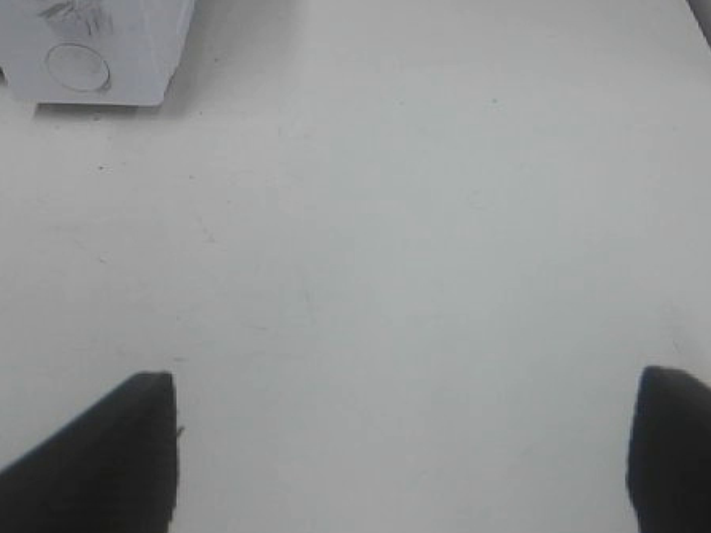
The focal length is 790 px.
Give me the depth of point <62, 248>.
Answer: From the lens, point <62, 248> is about 0.466 meters away.
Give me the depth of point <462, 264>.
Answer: From the lens, point <462, 264> is about 0.459 meters away.
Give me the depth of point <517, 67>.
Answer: From the lens, point <517, 67> is about 0.579 meters away.
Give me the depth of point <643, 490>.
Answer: From the lens, point <643, 490> is about 0.117 meters away.
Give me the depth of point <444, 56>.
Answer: From the lens, point <444, 56> is about 0.586 meters away.
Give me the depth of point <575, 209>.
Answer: From the lens, point <575, 209> is about 0.488 meters away.
